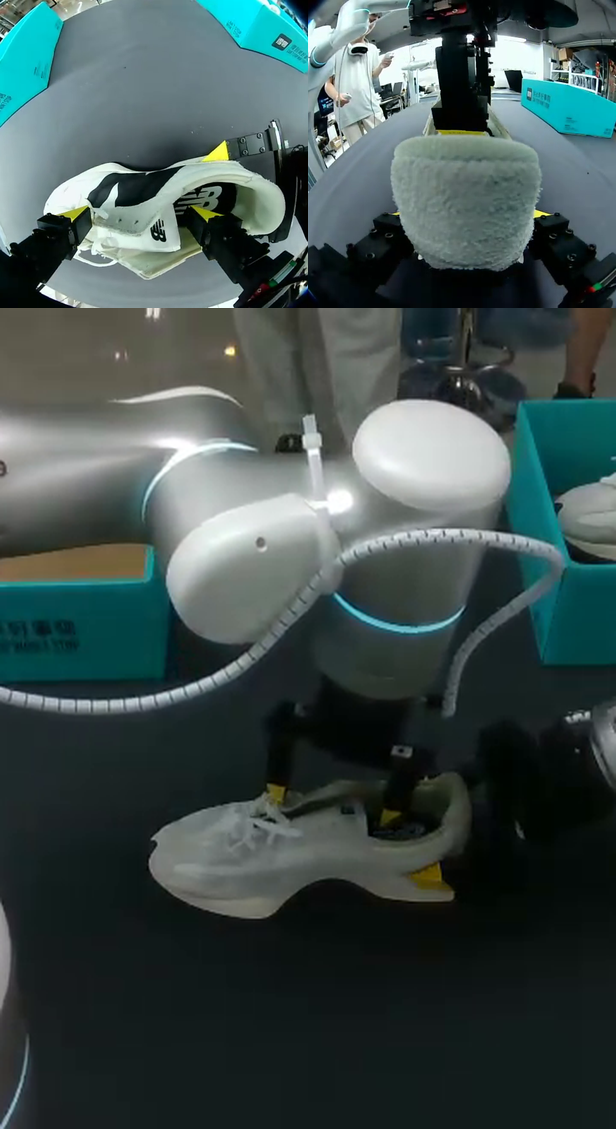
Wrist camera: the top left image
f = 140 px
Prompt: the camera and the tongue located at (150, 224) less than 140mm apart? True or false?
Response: true

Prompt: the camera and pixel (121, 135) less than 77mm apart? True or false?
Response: false

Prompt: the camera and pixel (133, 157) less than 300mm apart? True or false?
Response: true

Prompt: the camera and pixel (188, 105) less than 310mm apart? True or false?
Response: true

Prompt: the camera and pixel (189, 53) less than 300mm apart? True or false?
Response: true

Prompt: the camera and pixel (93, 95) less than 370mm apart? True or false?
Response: true

